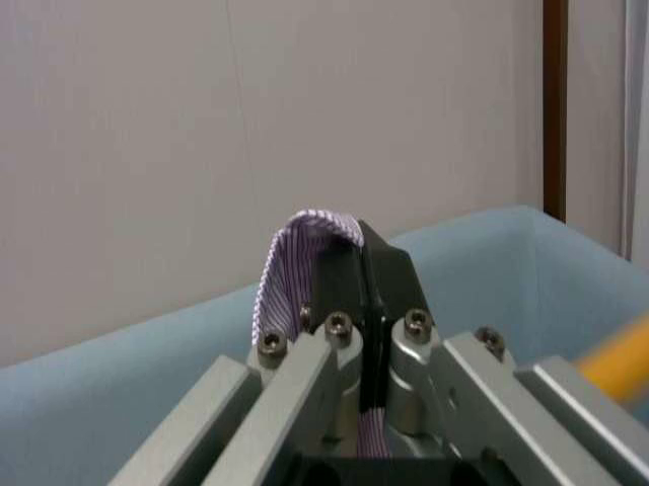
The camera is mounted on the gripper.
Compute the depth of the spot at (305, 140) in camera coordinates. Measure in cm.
Approximately 64.9 centimetres.
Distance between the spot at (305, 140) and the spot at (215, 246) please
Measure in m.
Approximately 0.235 metres.
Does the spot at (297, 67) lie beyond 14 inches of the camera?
Yes.
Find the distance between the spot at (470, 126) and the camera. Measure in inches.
Approximately 30.5 inches.
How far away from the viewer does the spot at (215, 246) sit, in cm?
Approximately 62.7 centimetres.
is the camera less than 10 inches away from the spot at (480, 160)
No.
